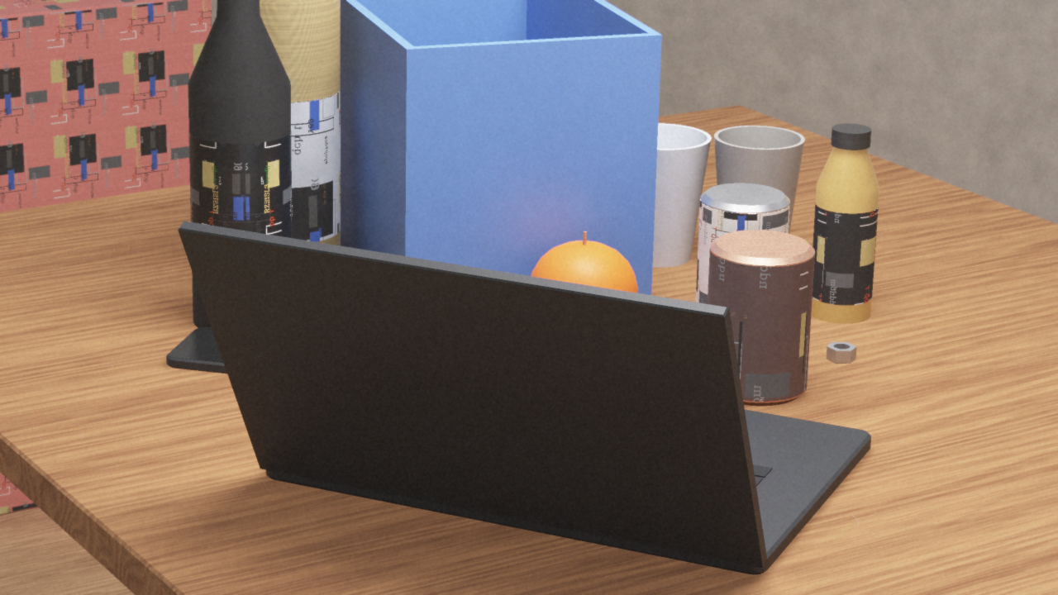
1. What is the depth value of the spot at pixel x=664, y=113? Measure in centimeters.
555 cm
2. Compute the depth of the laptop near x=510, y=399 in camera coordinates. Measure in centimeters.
153 cm
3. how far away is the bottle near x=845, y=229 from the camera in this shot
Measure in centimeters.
198 cm
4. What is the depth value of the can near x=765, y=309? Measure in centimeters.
180 cm
